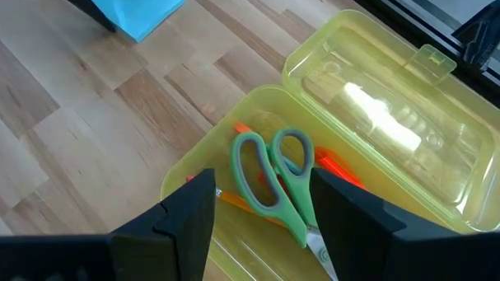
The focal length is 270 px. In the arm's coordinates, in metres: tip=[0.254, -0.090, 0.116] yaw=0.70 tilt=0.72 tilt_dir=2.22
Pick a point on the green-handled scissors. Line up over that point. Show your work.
Green-handled scissors: pixel (273, 178)
Spot straight below the gripper: (250, 204)
Gap right in the picture ≈ 0.018 m
Gap up in the picture ≈ 0.020 m
Picture right, in the arm's axes = (cos(yaw), sin(yaw)) = (cos(0.70), sin(0.70)) = (0.765, 0.644)
Picture up, in the arm's axes = (-sin(yaw), cos(yaw)) = (-0.644, 0.765)
Move = gap right × picture right + gap up × picture up = 0.018 × (0.765, 0.644) + 0.020 × (-0.644, 0.765) = (0.001, 0.027) m
Target = tip + move = (0.254, -0.090) + (0.001, 0.027) = (0.255, -0.063) m
Length of the move = √(0.001² + 0.027²) = 0.027 m
Lined up to begin with (within 0.02 m)? 0.027 ≥ 0.02, so no
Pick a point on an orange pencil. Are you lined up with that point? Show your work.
Orange pencil: pixel (236, 200)
Spot straight below the gripper: (250, 204)
Gap right in the picture ≈ -0.010 m
Gap up in the picture ≈ 0.005 m
Picture right, in the arm's axes = (cos(yaw), sin(yaw)) = (cos(0.70), sin(0.70)) = (0.765, 0.644)
Picture up, in the arm's axes = (-sin(yaw), cos(yaw)) = (-0.644, 0.765)
Move = gap right × picture right + gap up × picture up = -0.010 × (0.765, 0.644) + 0.005 × (-0.644, 0.765) = (-0.011, -0.003) m
Target = tip + move = (0.254, -0.090) + (-0.011, -0.003) = (0.243, -0.093) m
Length of the move = √((-0.011)² + (-0.003)²) = 0.011 m
Lined up (within 0.02 m)? 0.011 < 0.02, so yes
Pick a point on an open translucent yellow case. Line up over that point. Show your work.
Open translucent yellow case: pixel (385, 108)
Spot straight below the gripper: (250, 204)
Gap right in the picture ≈ 0.142 m
Gap up in the picture ≈ 0.100 m
Picture right, in the arm's axes = (cos(yaw), sin(yaw)) = (cos(0.70), sin(0.70)) = (0.765, 0.644)
Picture up, in the arm's axes = (-sin(yaw), cos(yaw)) = (-0.644, 0.765)
Move = gap right × picture right + gap up × picture up = 0.142 × (0.765, 0.644) + 0.100 × (-0.644, 0.765) = (0.044, 0.168) m
Target = tip + move = (0.254, -0.090) + (0.044, 0.168) = (0.298, 0.078) m
Length of the move = √(0.044² + 0.168²) = 0.174 m
Lined up to begin with (within 0.02 m)? 0.174 ≥ 0.02, so no
